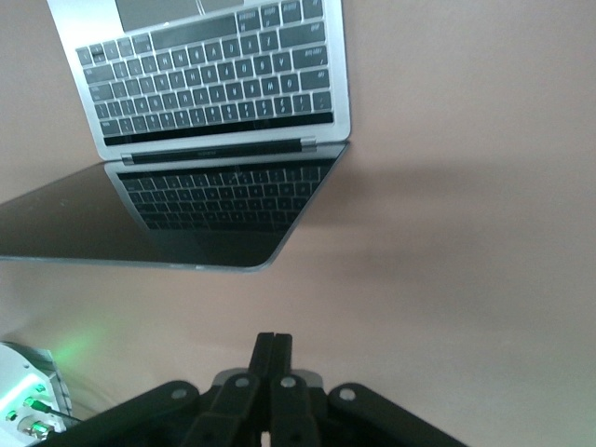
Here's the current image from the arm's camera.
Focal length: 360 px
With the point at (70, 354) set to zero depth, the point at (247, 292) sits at -0.181 m.
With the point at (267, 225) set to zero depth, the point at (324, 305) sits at 0.216 m.
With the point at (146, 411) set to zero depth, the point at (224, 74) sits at 0.239 m.
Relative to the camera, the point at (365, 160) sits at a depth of 0.336 m.
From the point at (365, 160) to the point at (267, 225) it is 0.171 m.
